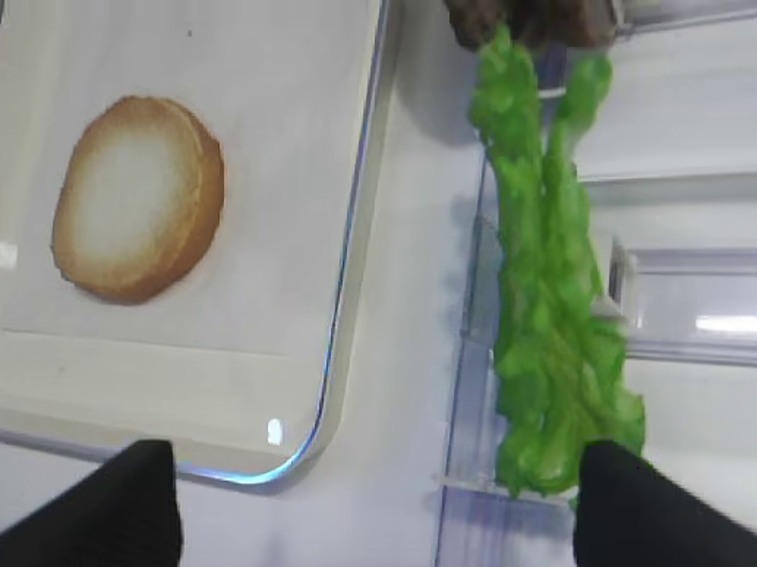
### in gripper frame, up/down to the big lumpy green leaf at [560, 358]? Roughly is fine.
1cm up

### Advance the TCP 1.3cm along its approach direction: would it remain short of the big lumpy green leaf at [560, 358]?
Yes

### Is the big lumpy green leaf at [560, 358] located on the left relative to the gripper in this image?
No

